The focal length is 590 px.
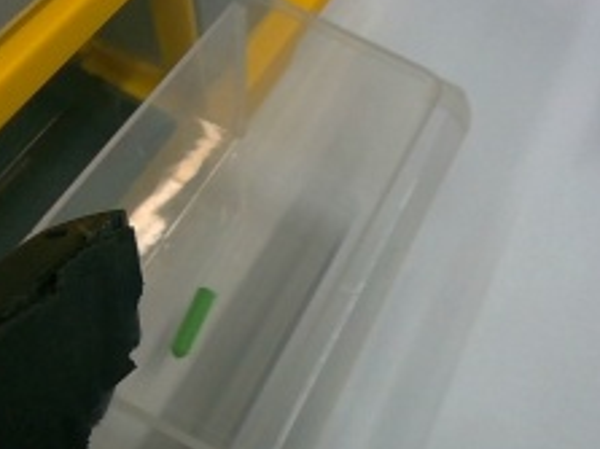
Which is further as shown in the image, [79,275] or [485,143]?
[485,143]

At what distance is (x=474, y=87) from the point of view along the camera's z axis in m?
0.297

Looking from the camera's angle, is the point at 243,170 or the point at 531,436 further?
the point at 243,170

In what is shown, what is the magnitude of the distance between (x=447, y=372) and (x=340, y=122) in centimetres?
11.0

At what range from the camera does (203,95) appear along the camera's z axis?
0.190 metres

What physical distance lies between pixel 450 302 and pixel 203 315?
104 mm

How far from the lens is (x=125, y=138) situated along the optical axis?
6.24 inches

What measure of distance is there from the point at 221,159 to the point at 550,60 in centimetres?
18.8

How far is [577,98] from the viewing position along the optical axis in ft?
0.978

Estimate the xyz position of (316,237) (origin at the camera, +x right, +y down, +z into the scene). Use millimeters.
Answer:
(8, 6, 255)

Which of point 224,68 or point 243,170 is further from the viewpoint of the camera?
point 243,170

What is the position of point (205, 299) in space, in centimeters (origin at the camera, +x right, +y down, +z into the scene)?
(-3.3, 2.7, 21.1)

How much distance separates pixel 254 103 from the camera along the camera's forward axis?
0.713 feet

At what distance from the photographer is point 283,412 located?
0.413 ft

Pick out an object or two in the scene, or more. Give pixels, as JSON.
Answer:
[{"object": "clear plastic drawer", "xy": [289, 229]}]

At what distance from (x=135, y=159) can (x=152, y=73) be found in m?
0.090

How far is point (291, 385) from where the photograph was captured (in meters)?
0.129

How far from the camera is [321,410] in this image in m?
0.131
